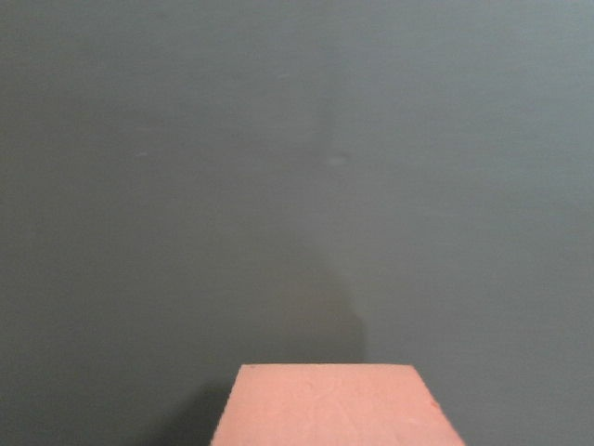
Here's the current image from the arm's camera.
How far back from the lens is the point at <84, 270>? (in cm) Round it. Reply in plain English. The point at <84, 270> sits 19 cm from the camera.
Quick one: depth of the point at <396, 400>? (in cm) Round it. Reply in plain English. The distance from the camera to the point at <396, 400> is 13 cm.
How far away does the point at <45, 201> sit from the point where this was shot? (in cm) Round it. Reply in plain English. From the viewpoint of this photo, the point at <45, 201> is 18 cm away.
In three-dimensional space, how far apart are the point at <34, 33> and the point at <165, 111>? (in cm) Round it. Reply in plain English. The straight-line distance between the point at <34, 33> and the point at <165, 111> is 6 cm.
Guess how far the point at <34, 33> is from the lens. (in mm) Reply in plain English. The range from the camera to the point at <34, 33> is 182 mm.
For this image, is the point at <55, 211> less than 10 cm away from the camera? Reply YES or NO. NO
